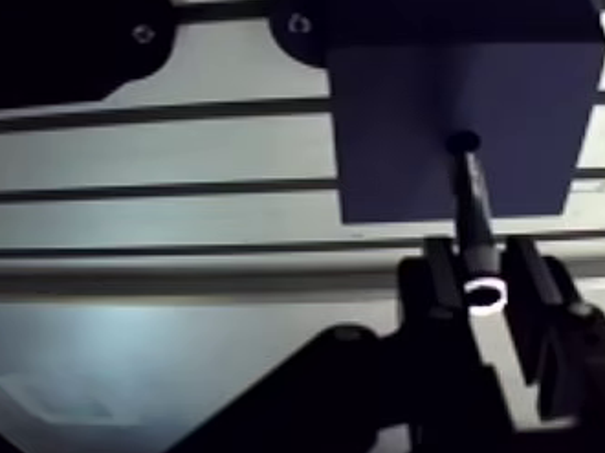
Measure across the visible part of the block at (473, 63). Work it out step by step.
Actual span ≈ 7.3 cm
Edges: (327, 70), (603, 58)
Span in pixels = sqrt((603 - 327)^2 + (70 - 58)^2) = 276 px
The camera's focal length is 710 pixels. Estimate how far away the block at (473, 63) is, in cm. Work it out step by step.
Distance = focal length * actual span / span in pixels = 710 * 7.3 / 276 = 18.8 cm
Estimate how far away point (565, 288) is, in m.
0.15
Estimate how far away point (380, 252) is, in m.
0.37
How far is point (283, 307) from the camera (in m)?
0.38
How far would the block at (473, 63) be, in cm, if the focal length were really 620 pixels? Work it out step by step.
Distance = focal length * actual span / span in pixels = 620 * 7.3 / 276 = 16.4 cm
